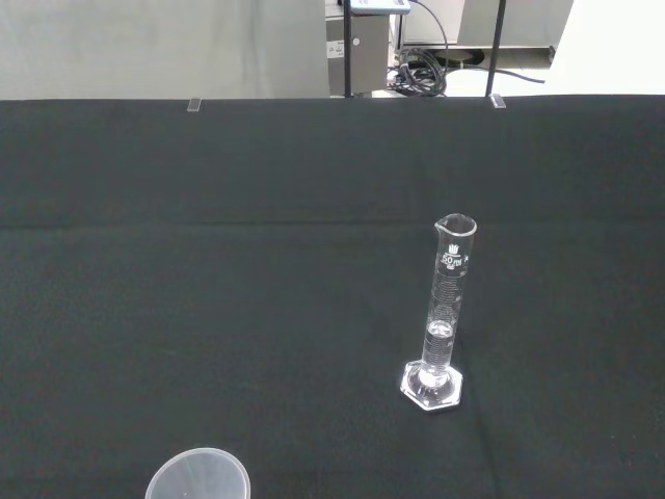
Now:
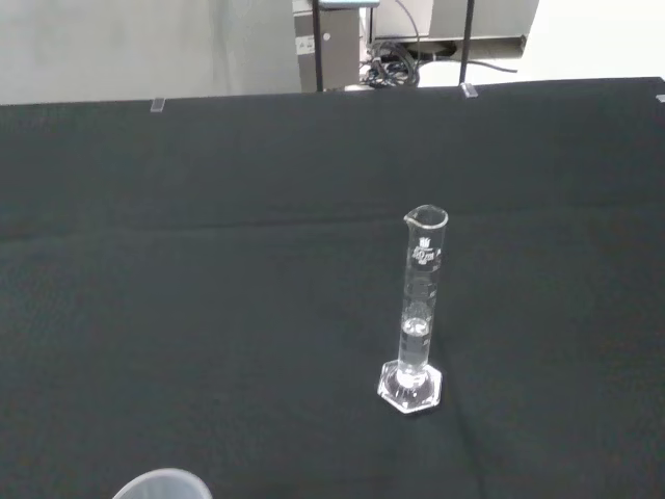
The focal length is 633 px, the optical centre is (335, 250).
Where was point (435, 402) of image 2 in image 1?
[456, 402]
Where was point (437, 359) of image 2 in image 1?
[459, 360]
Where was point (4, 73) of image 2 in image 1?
[44, 66]
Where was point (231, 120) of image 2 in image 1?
[265, 122]
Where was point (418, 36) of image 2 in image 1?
[446, 44]
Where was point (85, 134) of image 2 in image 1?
[126, 131]
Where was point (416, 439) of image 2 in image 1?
[435, 435]
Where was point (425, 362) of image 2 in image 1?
[447, 363]
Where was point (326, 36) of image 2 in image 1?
[356, 41]
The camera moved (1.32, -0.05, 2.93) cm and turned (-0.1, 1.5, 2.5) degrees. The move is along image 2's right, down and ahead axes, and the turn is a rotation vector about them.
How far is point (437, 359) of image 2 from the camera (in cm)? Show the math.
Match in image 1: (459, 360)
Lens distortion: small
Corrected for the turn = (459, 360) rotated by (0.1, -1.5, -2.5) degrees = (446, 353)
Parallax in x = 446 - 437 = 9 px, too small to triangulate
Estimated depth ≈ 61.3 cm
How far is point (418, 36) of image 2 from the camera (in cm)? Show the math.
Match in image 1: (446, 44)
Lens distortion: small
Corrected for the turn = (446, 44) rotated by (0.1, -1.5, -2.5) degrees = (420, 39)
Parallax in y = 39 - 36 = 3 px, too small to triangulate
Estimated depth ≈ 272.4 cm
